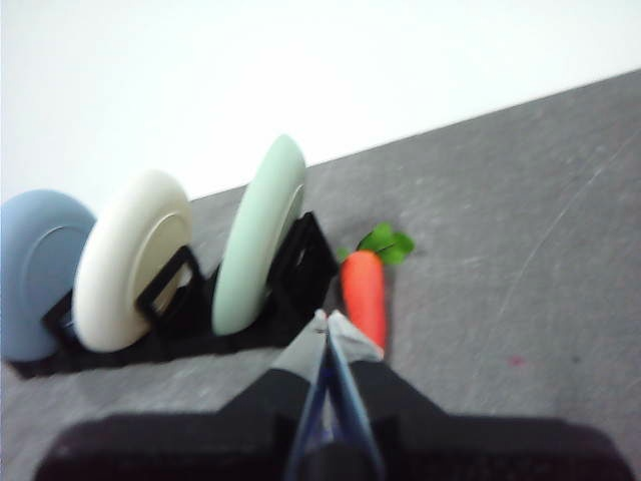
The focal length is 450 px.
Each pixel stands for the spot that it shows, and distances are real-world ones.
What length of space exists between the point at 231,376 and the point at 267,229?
0.499 feet

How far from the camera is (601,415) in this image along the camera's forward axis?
264mm

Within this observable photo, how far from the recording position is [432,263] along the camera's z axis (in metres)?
0.447

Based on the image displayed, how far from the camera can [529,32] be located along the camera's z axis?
641 millimetres

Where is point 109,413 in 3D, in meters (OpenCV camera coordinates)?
(-0.209, 0.167, 0.434)

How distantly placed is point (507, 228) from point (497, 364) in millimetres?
171

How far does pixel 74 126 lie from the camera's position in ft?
2.785

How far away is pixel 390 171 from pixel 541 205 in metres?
0.252

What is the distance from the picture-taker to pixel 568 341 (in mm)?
314

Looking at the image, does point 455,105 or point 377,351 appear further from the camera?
point 455,105

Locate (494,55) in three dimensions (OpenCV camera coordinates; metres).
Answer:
(0.243, -0.269, 0.665)

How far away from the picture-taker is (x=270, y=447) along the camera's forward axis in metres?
0.053

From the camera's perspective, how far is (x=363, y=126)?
2.483 feet

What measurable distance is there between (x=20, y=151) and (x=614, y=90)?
1.039 m

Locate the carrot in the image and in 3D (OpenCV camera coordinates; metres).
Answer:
(365, 292), at (0.032, 0.047, 0.400)

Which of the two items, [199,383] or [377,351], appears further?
[199,383]

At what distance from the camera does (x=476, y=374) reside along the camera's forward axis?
32.0 centimetres

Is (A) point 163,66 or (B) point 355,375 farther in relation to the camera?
(A) point 163,66
